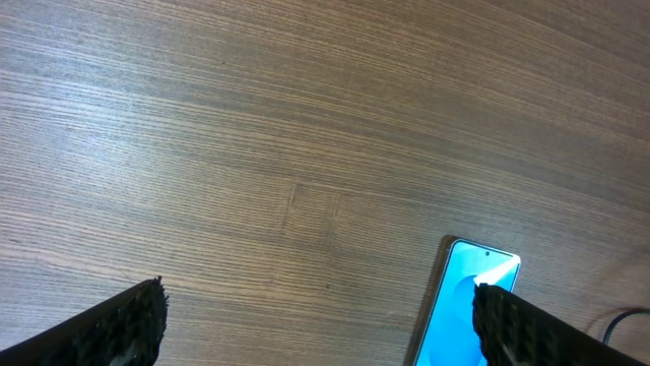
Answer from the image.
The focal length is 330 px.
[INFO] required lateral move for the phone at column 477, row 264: right
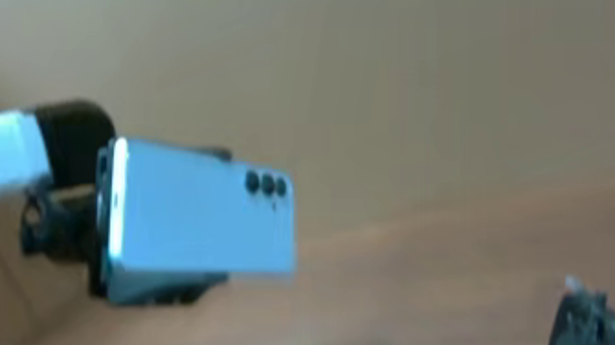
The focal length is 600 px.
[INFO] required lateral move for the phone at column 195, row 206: left
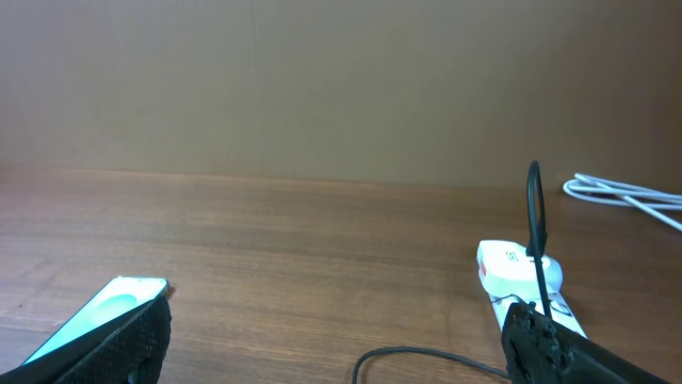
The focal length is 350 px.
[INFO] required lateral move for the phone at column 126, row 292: left
